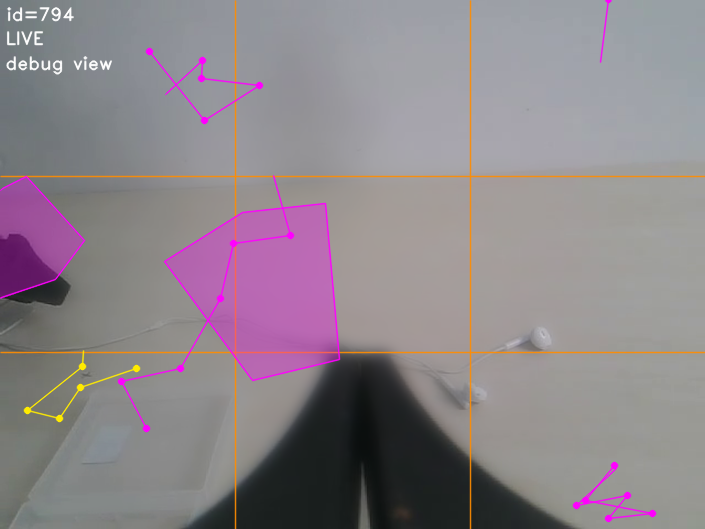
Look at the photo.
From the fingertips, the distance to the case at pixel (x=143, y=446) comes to 12.1 inches.
